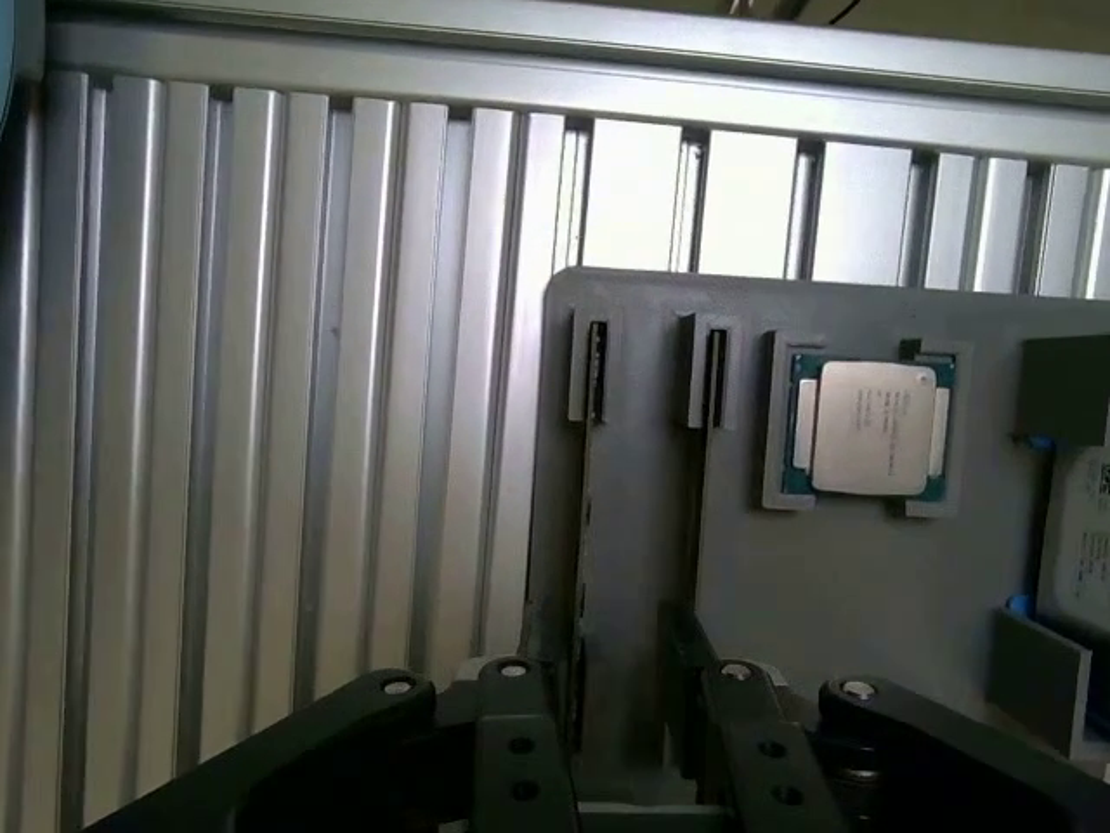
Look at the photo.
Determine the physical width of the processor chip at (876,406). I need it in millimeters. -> 38 mm
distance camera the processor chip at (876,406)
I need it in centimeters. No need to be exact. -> 22 cm
